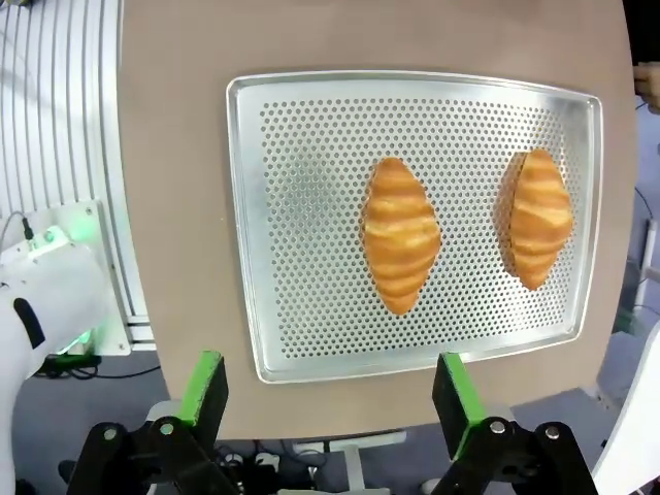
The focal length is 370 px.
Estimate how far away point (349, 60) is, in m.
0.309
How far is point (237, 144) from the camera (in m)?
0.321
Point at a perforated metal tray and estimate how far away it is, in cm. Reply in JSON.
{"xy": [310, 133], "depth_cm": 32.7}
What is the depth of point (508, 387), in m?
0.431
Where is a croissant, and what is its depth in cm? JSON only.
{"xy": [402, 231], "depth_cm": 31.1}
